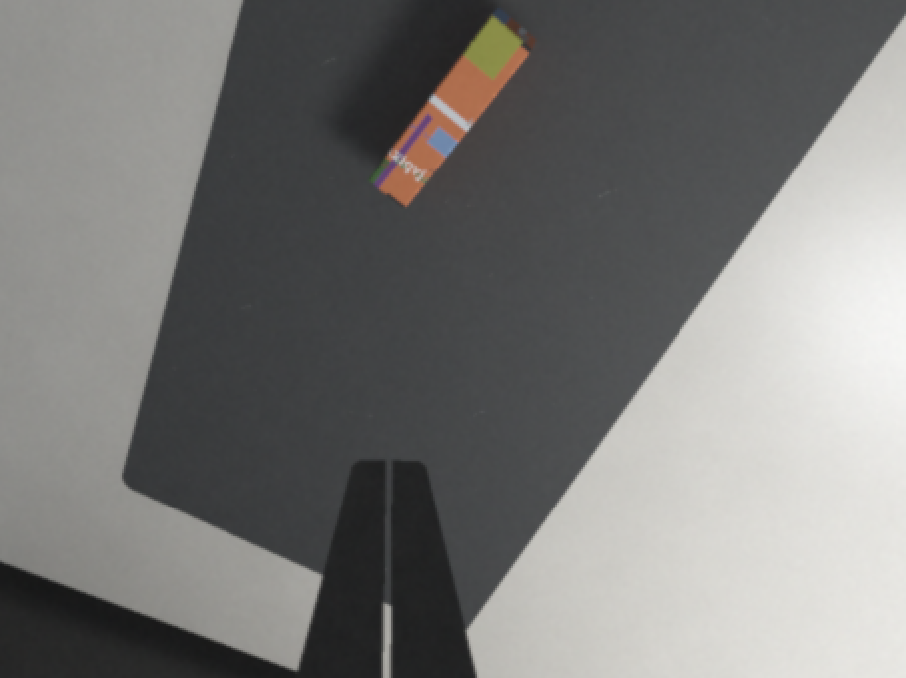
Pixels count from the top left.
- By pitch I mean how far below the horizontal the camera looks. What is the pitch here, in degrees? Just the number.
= 60
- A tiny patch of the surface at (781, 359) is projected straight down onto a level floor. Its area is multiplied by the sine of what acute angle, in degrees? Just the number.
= 90
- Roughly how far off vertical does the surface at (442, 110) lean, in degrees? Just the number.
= 90
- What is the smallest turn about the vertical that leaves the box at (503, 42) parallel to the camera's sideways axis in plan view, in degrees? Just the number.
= 52
